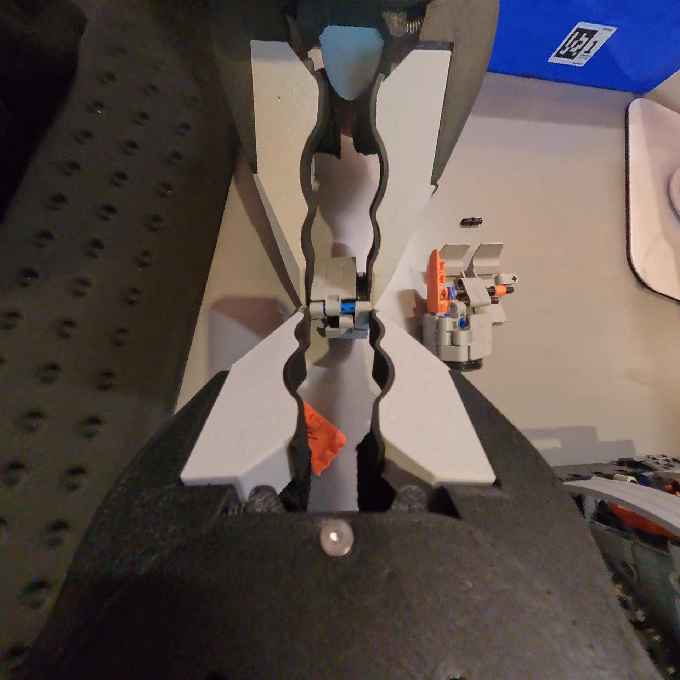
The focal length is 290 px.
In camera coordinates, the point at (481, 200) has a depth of 0.235 m.
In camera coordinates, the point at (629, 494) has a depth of 0.118 m.
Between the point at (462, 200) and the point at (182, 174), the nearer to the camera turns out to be the point at (182, 174).
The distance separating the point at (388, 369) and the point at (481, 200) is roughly 0.212 m.
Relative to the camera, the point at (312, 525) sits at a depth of 0.051 m.
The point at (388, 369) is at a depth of 0.095 m.
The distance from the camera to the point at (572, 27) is 0.236 m.
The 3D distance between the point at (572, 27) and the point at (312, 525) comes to 0.398 m.
